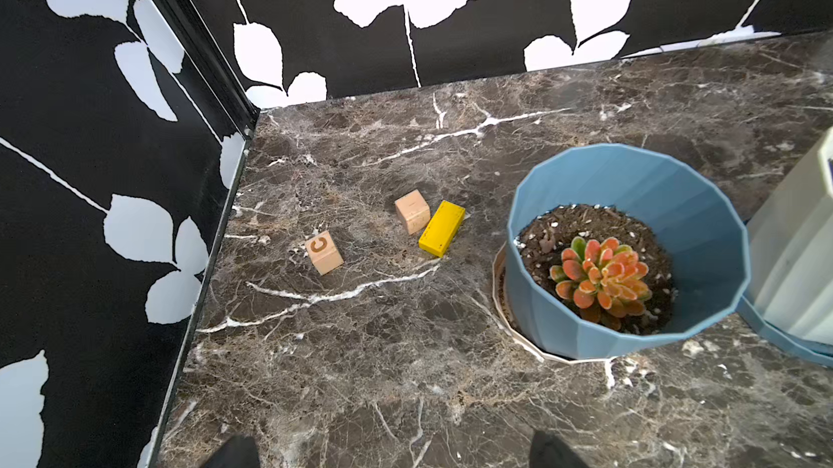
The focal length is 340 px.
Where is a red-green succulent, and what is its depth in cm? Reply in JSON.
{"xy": [599, 274], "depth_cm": 23.3}
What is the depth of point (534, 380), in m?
0.299
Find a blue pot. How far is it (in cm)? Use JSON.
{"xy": [636, 180], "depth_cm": 25.6}
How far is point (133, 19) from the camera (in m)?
0.389
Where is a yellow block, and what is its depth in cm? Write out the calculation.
Pixel: (449, 215)
Opposite edges: (428, 252), (455, 204)
Size in pixels = √((455 - 428)² + (252 - 204)²) = 55 px
True size ≈ 6.2 cm
Distance from the camera = focal length · true size / size in pixels = 340 · 6.2 / 55 = 38.3 cm
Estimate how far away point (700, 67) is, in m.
0.430
